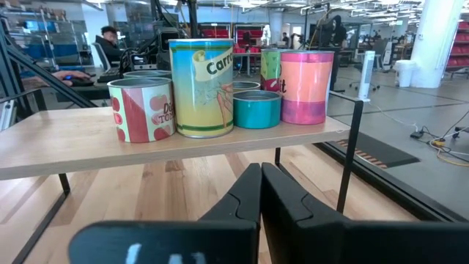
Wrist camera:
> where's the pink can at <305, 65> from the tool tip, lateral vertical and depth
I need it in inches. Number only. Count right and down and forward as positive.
+2.5, -1.3, +7.0
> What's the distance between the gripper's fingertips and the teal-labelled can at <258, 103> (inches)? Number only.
6.5
